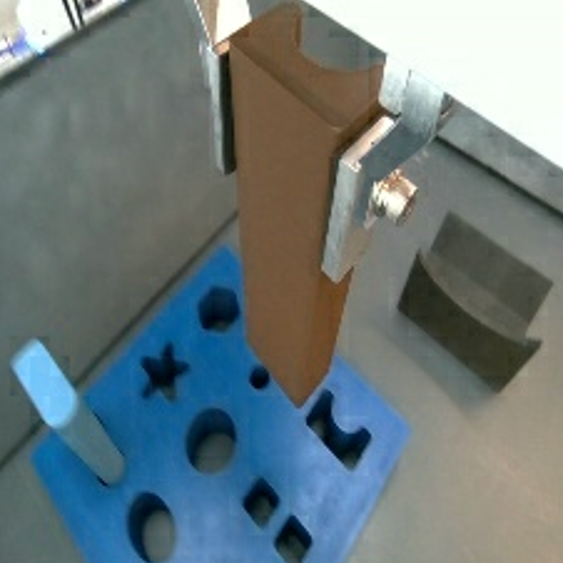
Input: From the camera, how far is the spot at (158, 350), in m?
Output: 0.359 meters
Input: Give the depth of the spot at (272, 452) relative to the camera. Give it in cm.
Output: 32.1 centimeters
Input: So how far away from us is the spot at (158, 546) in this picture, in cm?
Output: 32.9 centimeters
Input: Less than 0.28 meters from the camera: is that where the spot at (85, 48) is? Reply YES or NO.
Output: NO
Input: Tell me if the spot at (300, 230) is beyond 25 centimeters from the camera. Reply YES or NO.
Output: NO
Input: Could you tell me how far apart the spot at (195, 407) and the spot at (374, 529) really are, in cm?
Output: 17.6 centimeters
